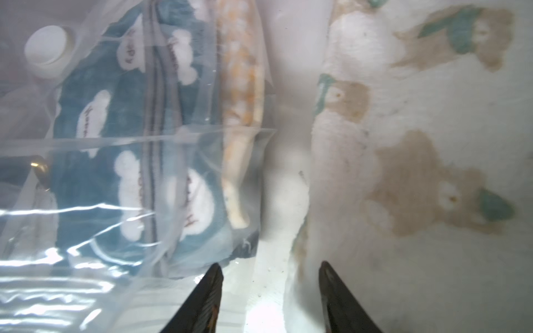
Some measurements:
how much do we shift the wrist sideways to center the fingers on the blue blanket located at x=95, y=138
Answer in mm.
My estimate is 183mm to the left.
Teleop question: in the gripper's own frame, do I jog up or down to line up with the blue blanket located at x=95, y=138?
Move up.
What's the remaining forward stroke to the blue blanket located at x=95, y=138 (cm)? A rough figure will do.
Approximately 12cm.
